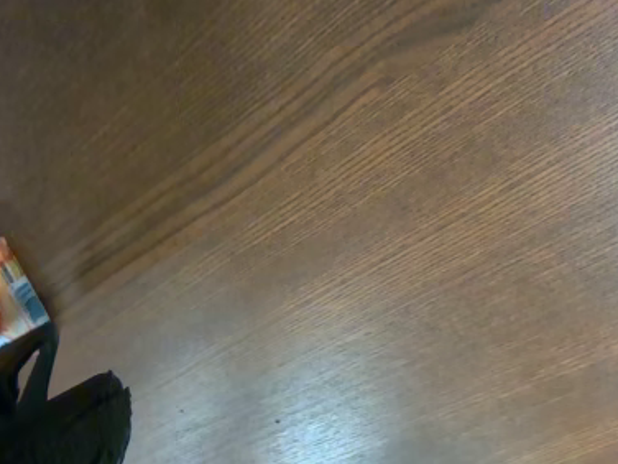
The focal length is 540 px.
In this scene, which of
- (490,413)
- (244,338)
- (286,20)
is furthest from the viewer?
(244,338)

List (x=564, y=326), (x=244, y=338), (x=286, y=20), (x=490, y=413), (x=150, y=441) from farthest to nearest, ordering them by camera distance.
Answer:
(x=150, y=441) > (x=244, y=338) > (x=490, y=413) > (x=564, y=326) > (x=286, y=20)

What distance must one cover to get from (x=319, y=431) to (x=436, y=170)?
195mm

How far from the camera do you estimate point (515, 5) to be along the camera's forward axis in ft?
0.682

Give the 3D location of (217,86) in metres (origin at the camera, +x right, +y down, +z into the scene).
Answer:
(-0.043, -0.071, 0.264)

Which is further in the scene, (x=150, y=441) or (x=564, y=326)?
(x=150, y=441)

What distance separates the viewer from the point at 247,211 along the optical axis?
29.2 cm

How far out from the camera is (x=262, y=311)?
1.048 ft

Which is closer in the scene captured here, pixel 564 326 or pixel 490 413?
pixel 564 326

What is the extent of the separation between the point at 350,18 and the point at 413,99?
0.147ft

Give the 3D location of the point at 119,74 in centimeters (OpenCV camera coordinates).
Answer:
(-9.4, -7.9, 27.8)

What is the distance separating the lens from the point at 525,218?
0.247 m

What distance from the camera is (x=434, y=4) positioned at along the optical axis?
0.713ft

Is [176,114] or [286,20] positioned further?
[176,114]

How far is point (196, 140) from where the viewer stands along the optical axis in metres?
0.282

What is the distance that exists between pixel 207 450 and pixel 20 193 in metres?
0.207

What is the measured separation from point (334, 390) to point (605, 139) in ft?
0.693

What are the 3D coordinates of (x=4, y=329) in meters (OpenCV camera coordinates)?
(-0.180, 0.058, 0.347)

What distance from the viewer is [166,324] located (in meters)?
0.346

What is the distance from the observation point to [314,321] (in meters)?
0.311

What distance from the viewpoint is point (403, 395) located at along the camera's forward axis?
318 millimetres

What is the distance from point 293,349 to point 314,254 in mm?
69

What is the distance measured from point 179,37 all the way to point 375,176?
11.4 centimetres
